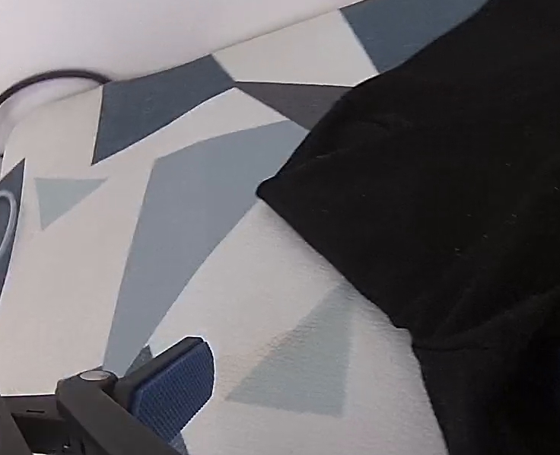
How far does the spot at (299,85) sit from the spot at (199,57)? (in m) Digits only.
0.119
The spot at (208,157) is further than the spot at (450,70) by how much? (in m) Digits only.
0.047
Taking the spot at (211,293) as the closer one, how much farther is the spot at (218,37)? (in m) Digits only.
0.158
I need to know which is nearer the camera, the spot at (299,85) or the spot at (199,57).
spot at (299,85)
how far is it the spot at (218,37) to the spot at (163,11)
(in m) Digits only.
0.045
